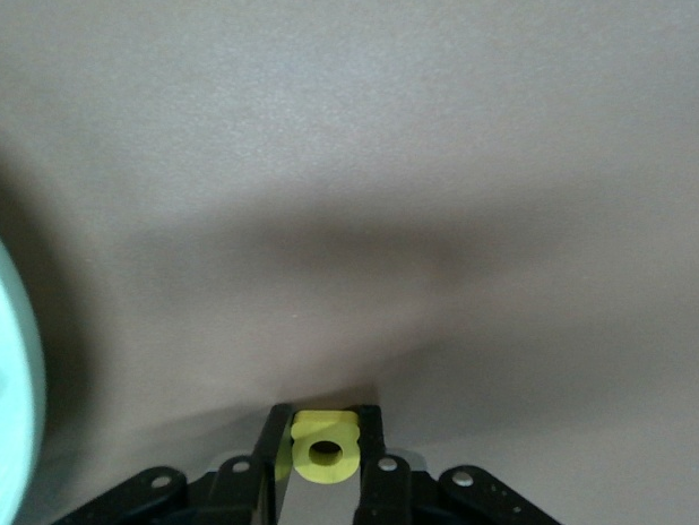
Query: Need depth of the surface at (181, 89) from the camera. Report lengths in inches.
Result: 5.2 inches
Query: how far away is the surface at (227, 145) from the camera in this shot
Report lengths in inches.
Result: 5.3 inches
Query: Could you estimate how far the surface at (412, 168) is from the camera? Report lengths in inches.
Result: 5.4 inches
